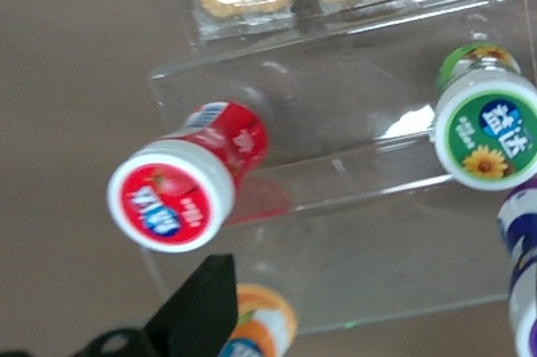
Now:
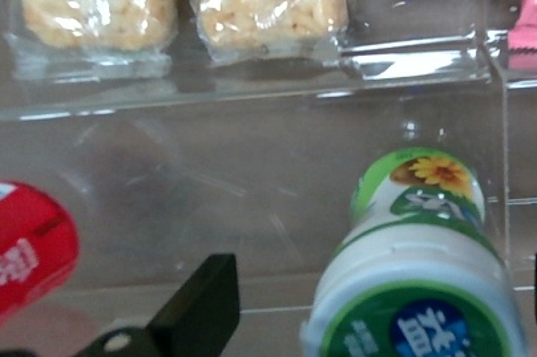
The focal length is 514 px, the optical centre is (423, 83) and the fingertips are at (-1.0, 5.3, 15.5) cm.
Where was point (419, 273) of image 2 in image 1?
[490, 87]
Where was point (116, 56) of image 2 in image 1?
[261, 17]
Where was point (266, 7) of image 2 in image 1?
out of view
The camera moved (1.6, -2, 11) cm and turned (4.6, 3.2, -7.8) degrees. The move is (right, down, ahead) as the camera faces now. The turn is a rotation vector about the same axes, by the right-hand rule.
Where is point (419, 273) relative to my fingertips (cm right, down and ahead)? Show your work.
Same point in image 1: (490, 87)
Lens distortion: small
Without the rotation = (490, 87) rotated by (-4.6, -3.2, 7.8) degrees = (457, 135)
Disparity in y = 135 − 273 = -138 px
Pixels from centre = 135 − 83 = 52 px
Depth = (focal length × move down − pixels from centre × move ahead) / disparity = (514 × (-2) − 52 × 11) / (-138) = (-1028 − 572) / (-138) = -1600 / (-138) = 11.6 cm
Right of the camera = (x − centre x) × depth / focal length = (419 − 423) × 11.6 / 514 = -0.1 cm
Down from the camera = (y − centre y) × depth / focal length = (273 − 83) × 11.6 / 514 = 4.3 cm
From the fingertips = (right, down, depth) − fingertips = (-0.1, 4.3, 11.6) − (-1.0, 5.3, 15.5) = (0.9, -1.0, -3.9) cm
Between the fingers? maybe
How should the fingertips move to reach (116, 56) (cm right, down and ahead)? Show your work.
Same point in image 1: (261, 17)
Lens distortion: small
Without the rotation = (261, 17) rotated by (-4.6, -3.2, 7.8) degrees = (238, 34)
Disparity in x = 238 − 116 = 122 px
Pixels from centre = 238 − 423 = -185 px
Depth = (focal length × move right − pixels from centre × move ahead) / disparity = (514 × 1.6 − (-185) × 11) / 122 = (822.4 − (-2035)) / 122 = 2857.4 / 122 = 23.4 cm
Right of the camera = (x − centre x) × depth / focal length = (116 − 423) × 23.4 / 514 = -14.0 cm
Down from the camera = (y − centre y) × depth / focal length = (56 − 83) × 23.4 / 514 = -1.2 cm
From the fingertips = (right, down, depth) − fingertips = (-14.0, -1.2, 23.4) − (-1.0, 5.3, 15.5) = (-13.0, -6.5, 7.9) cm
Between the fingers? no
